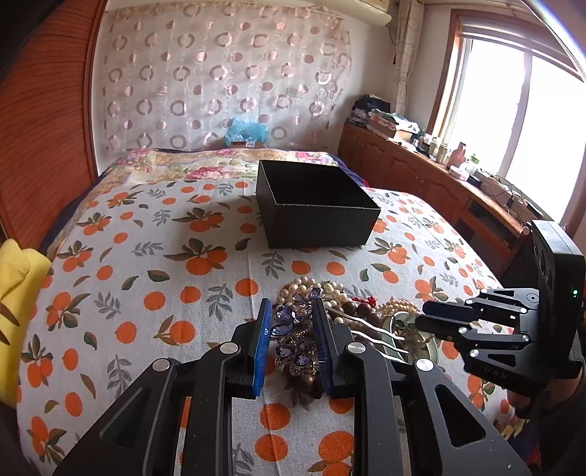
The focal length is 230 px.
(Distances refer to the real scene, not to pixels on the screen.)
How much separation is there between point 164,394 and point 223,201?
0.928 ft

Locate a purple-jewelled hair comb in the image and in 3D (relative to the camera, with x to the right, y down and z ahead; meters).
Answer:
(293, 330), at (0.000, 0.047, 0.125)

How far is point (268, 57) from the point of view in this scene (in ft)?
4.644

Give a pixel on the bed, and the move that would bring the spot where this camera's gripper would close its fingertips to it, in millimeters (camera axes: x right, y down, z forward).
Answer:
[147,264], offset (-149, -19, 66)

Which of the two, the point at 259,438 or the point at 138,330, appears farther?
the point at 138,330

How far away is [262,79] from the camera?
1559 millimetres

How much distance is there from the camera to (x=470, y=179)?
1139 millimetres

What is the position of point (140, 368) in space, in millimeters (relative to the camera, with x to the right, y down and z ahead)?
(-113, 89, 122)

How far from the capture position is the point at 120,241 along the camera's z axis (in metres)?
0.210

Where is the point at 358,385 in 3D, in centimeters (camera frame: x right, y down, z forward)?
(2.2, 4.6, 6.4)

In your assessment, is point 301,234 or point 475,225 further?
point 475,225

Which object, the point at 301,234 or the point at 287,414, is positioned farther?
the point at 301,234

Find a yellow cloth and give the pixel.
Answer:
[18,293]

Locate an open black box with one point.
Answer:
(311, 205)

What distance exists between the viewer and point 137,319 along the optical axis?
151mm

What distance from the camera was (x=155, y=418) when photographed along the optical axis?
0.041m

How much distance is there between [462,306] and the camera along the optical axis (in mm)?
160

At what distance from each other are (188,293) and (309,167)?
24.3 centimetres

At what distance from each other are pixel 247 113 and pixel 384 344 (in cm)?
212.2

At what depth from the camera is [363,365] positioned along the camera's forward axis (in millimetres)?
69

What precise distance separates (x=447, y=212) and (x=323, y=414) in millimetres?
1451
